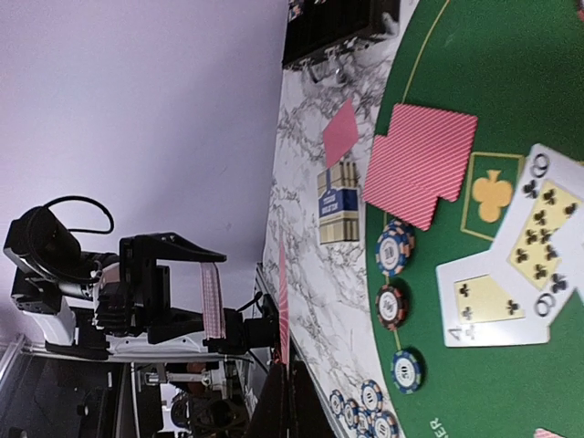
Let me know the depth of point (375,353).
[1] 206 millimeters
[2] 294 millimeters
[2]
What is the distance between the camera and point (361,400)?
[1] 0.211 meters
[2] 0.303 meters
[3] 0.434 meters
[2]
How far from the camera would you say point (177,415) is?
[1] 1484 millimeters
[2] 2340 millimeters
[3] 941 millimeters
[2]
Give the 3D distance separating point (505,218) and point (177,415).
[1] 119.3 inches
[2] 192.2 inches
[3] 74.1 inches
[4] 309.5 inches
[1]
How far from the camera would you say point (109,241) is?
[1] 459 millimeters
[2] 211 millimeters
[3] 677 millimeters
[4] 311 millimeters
[3]
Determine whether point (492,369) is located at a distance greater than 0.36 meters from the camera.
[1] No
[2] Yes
[1]
